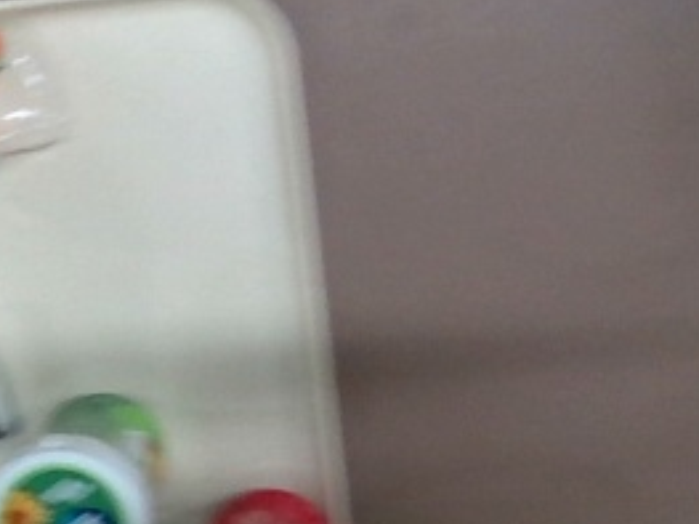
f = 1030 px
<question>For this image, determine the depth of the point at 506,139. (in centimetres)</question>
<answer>41.3 centimetres from the camera.</answer>
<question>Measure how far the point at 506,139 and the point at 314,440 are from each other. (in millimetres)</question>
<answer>approx 145 millimetres</answer>
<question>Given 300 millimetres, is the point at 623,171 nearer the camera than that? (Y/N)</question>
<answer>N</answer>
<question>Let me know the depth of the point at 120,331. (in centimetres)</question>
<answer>Roughly 41.2 centimetres.</answer>
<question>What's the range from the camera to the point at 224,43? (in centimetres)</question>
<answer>That's 40.0 centimetres.</answer>
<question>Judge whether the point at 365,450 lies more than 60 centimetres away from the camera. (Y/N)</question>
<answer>N</answer>
